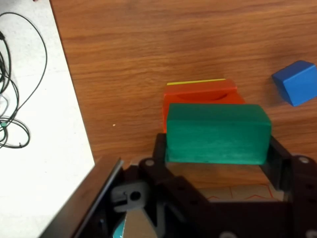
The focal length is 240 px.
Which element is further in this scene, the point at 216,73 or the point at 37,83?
the point at 37,83

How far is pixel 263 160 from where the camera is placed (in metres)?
0.143

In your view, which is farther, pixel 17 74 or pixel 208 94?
pixel 17 74

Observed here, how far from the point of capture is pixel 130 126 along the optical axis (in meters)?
0.278

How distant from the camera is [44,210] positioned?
134.6cm

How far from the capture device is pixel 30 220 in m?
1.386

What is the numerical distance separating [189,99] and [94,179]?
4.38 inches

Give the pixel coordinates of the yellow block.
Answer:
(195, 81)

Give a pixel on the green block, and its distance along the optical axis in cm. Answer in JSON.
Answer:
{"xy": [218, 140], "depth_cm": 14.1}

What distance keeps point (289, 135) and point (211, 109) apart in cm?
15.9

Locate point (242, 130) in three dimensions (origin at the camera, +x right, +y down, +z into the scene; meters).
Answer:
(0.048, 0.007, 0.137)

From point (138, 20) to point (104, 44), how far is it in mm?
42

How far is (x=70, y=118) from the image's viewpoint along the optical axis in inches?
44.45

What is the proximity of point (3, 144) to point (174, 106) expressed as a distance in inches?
51.03

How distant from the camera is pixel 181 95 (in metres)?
0.197

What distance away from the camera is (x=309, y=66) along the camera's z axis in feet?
0.682

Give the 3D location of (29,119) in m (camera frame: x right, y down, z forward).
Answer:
(-0.590, 0.001, 1.150)

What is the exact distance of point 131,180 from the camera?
0.380 ft

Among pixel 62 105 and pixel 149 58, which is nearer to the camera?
pixel 149 58
